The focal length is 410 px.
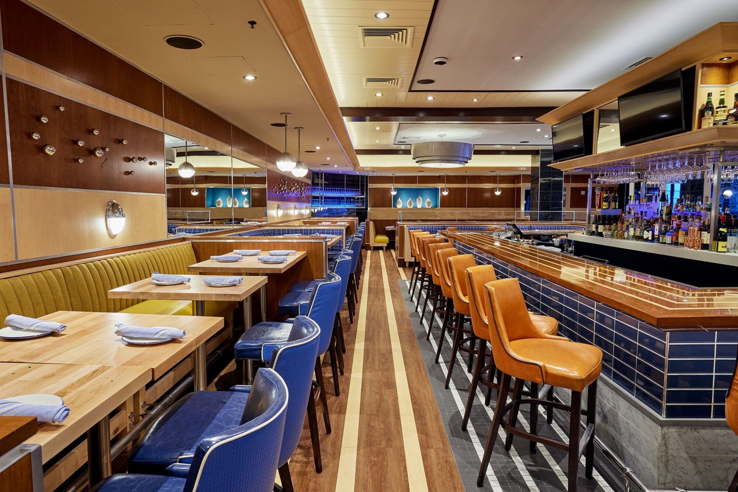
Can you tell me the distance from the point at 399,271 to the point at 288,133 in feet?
12.8

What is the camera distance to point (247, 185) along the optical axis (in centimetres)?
734

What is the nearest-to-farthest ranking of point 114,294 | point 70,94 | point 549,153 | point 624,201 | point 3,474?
point 3,474 → point 114,294 → point 70,94 → point 624,201 → point 549,153

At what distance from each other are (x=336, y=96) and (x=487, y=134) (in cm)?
395

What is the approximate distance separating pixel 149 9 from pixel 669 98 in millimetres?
4224

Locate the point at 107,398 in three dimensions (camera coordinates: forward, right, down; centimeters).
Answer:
(114, -73, 43)

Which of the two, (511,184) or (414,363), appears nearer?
(414,363)

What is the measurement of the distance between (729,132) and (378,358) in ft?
10.6

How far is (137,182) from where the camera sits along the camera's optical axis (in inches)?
161

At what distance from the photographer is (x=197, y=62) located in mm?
3738

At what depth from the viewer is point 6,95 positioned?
2592mm

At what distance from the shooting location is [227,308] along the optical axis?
436 centimetres

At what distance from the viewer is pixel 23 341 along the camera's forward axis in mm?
1646

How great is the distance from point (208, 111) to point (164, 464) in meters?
5.29

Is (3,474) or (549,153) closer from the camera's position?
(3,474)

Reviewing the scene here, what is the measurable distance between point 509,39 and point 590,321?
3195mm

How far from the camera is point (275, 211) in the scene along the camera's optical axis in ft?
30.2

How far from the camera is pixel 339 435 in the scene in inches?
101

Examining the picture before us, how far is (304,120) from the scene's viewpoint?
20.4 feet

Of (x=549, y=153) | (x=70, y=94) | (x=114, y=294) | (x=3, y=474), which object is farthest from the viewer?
(x=549, y=153)

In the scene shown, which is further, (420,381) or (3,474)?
(420,381)

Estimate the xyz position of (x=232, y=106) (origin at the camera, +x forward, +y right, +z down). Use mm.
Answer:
(5434, -1815, -1859)

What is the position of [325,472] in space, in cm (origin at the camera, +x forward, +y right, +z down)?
(221, -23, 122)
